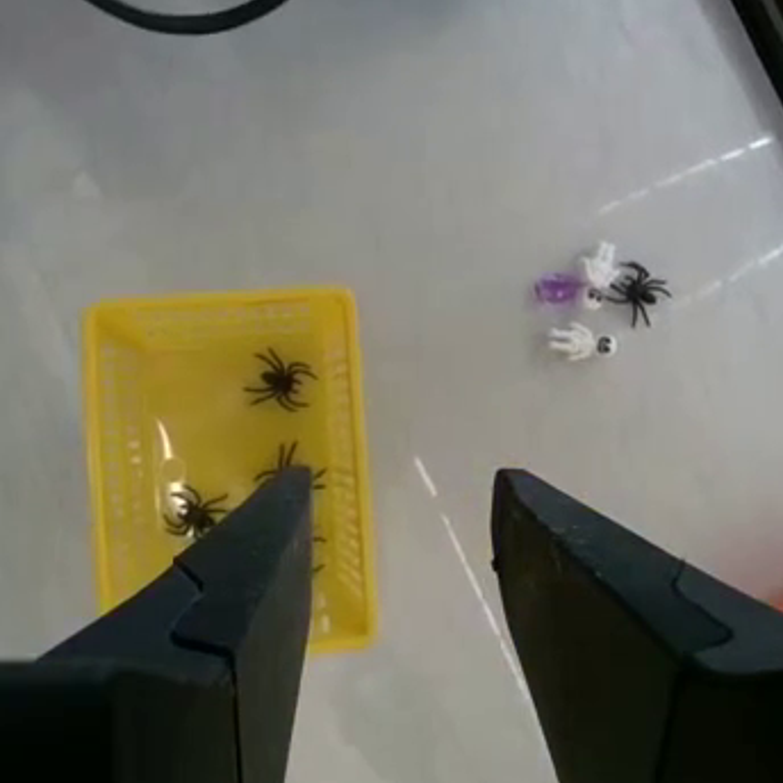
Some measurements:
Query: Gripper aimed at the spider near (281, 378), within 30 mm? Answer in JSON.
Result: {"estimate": false}
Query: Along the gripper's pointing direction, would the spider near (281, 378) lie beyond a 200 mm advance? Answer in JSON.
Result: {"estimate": true}
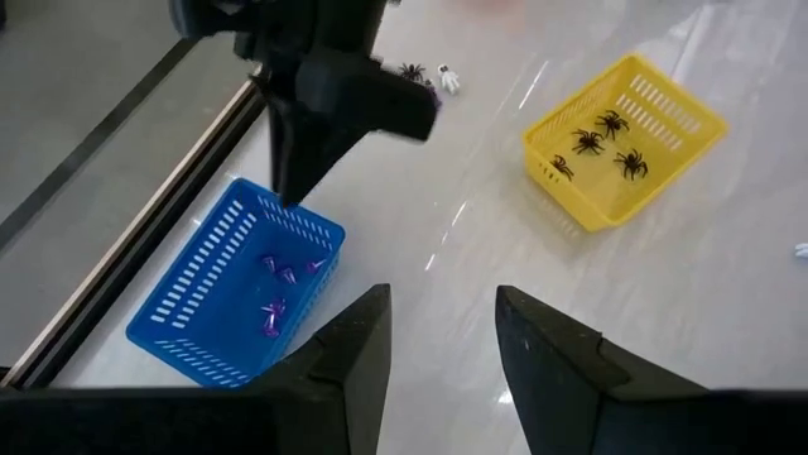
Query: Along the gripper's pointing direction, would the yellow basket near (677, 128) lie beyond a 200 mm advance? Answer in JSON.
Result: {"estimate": true}
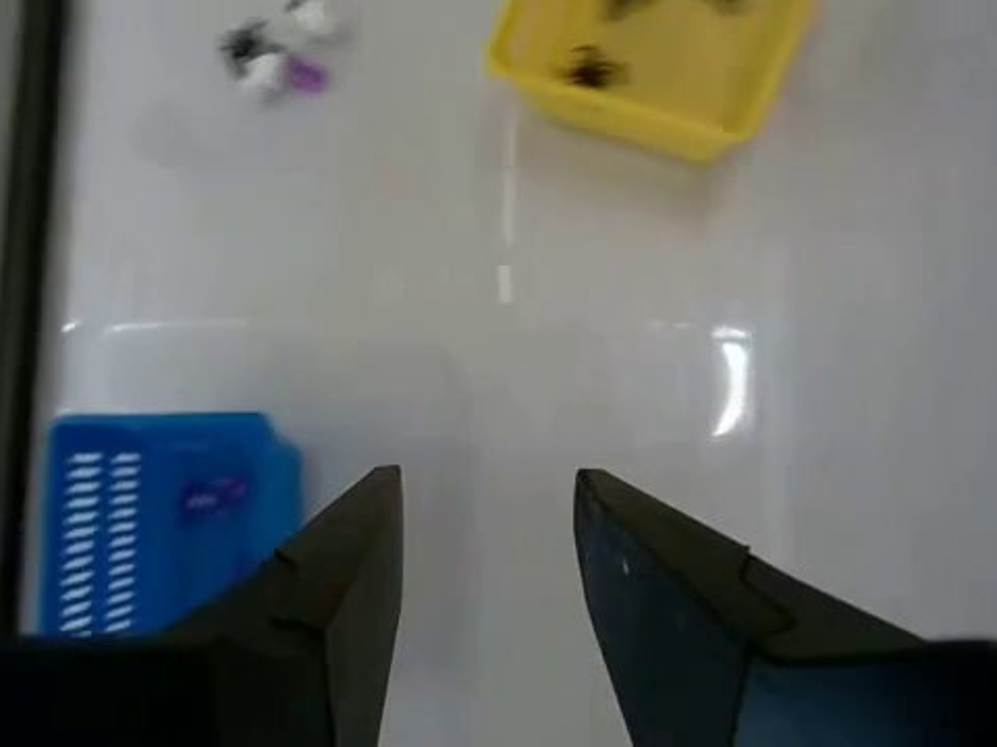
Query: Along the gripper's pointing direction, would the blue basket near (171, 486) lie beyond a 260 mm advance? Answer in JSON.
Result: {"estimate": false}
